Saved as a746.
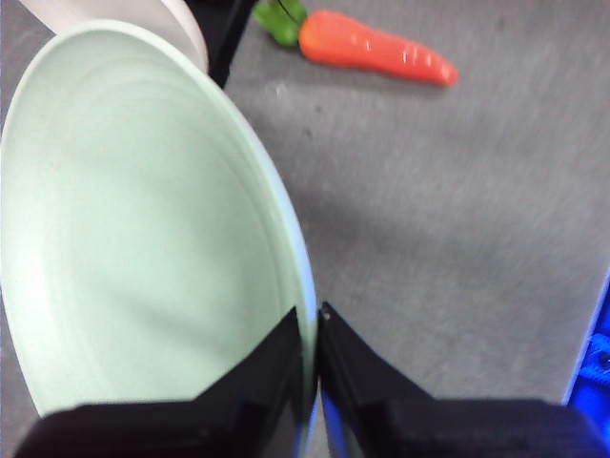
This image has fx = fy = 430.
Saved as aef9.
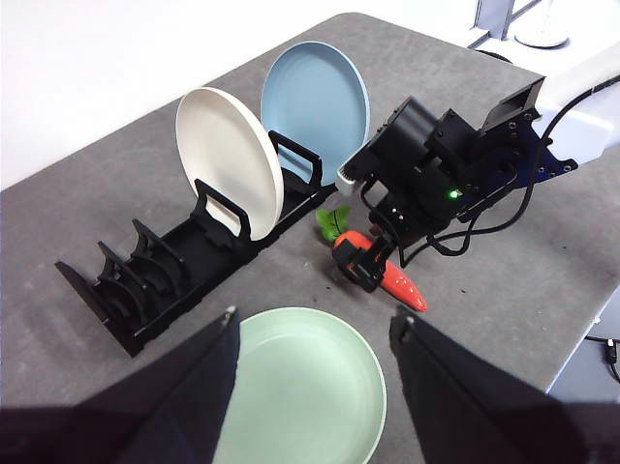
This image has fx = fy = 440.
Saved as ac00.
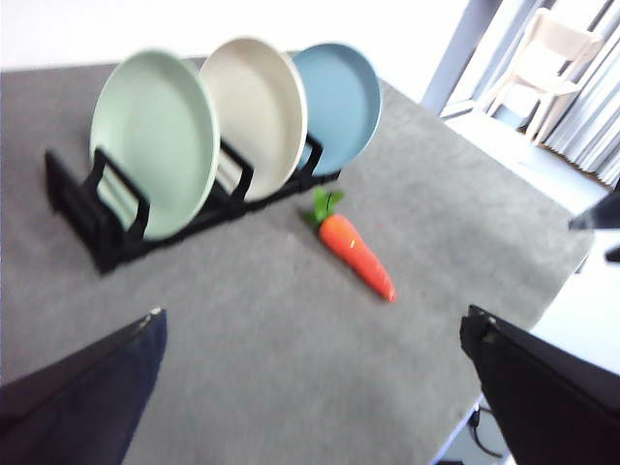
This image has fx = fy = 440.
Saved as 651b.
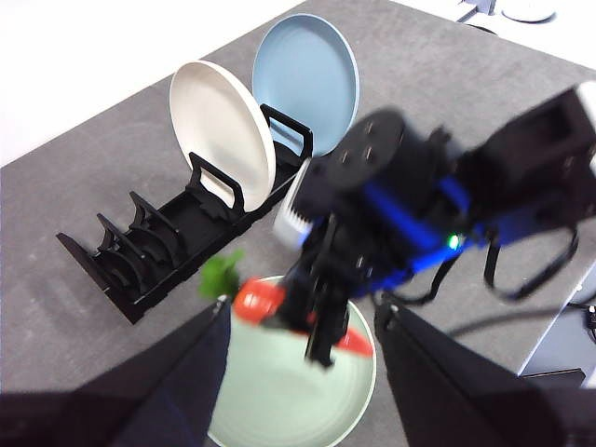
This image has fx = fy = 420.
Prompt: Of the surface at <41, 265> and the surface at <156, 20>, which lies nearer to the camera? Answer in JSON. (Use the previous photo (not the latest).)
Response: {"estimate": "surface at <41, 265>"}

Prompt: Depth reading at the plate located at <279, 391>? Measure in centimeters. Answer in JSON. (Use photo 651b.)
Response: {"estimate_cm": 44.7}

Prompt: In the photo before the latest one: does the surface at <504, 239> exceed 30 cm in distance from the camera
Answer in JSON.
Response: {"estimate": true}

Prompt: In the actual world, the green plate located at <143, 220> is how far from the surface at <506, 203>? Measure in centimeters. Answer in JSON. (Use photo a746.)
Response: {"estimate_cm": 25.9}

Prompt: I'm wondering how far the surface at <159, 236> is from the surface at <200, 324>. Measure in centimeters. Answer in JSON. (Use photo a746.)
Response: {"estimate_cm": 4.2}

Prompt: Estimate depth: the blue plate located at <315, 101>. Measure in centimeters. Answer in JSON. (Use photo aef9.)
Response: {"estimate_cm": 64.2}

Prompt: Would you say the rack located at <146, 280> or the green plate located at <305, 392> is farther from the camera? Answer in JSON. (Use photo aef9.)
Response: {"estimate": "rack"}

